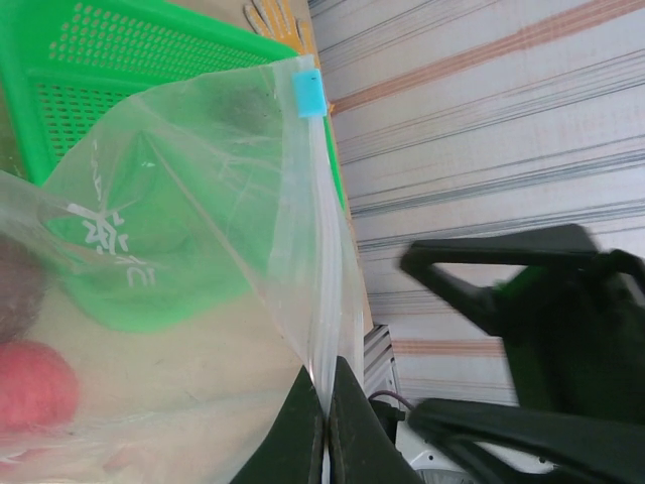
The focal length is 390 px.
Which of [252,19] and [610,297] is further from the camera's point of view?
[252,19]

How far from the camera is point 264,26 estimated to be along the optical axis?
608 mm

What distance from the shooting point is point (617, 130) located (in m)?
0.592

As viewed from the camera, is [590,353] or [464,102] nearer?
[590,353]

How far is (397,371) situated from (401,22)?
0.698 metres

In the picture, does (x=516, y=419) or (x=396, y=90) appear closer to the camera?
(x=516, y=419)

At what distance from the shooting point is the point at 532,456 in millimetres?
112

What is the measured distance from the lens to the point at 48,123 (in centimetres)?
33.3

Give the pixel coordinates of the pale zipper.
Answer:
[324, 291]

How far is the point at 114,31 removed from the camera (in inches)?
12.79

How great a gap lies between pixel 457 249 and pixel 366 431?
11.5 centimetres

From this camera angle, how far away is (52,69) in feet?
1.108

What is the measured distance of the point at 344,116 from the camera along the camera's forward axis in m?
0.814

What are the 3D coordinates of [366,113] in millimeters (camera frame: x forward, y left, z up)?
(789, -96, 253)

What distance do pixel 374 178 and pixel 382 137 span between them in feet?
0.273

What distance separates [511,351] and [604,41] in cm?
62.4

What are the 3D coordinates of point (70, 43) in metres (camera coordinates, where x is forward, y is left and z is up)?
(0.321, 0.205, 0.162)

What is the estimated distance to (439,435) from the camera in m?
0.118
